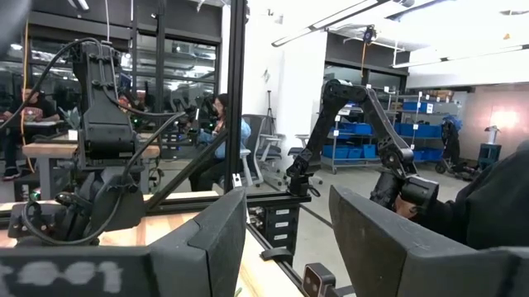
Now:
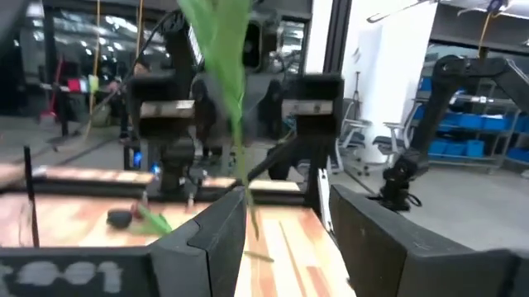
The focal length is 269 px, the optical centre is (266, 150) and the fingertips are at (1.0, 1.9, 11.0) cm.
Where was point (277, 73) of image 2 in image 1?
[192, 94]
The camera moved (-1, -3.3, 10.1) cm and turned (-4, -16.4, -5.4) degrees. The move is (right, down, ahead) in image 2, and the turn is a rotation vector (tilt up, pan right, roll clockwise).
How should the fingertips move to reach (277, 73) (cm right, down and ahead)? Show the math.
Same point in image 1: (192, 94)
Lens distortion: small
Without the rotation = (192, 94) rotated by (4, 16.4, 5.4) degrees = (276, 73)
Parallax in x = 276 - 277 = -1 px, too small to triangulate
Depth by eye ≈ 23.2 cm
Right of the camera = (x - centre x) · depth / focal length = (277 - 266) · 23.2 / 269 = 0.9 cm
Down from the camera = (y - centre y) · depth / focal length = (73 - 150) · 23.2 / 269 = -6.6 cm
Offset = (right, down, depth) - fingertips = (0.9, -6.6, 23.2) - (1.0, 1.9, 11.0) = (-0.1, -8.5, 12.2) cm
If I closed now, would that point be between the fingertips? no
